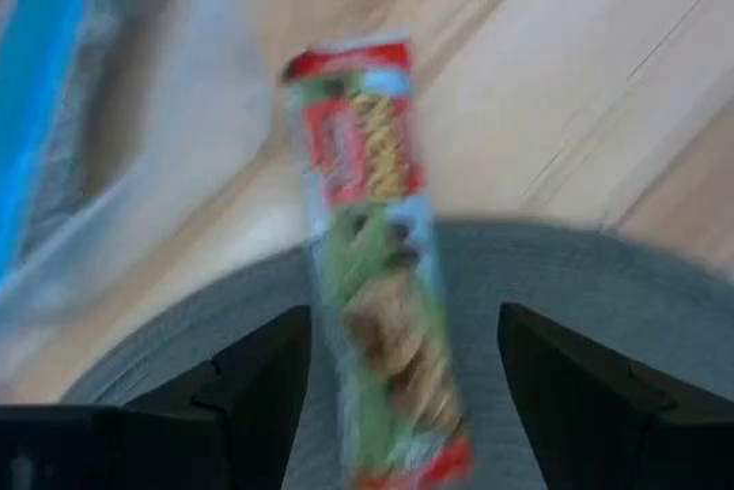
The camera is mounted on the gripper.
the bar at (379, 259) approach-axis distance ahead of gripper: 0.9 in
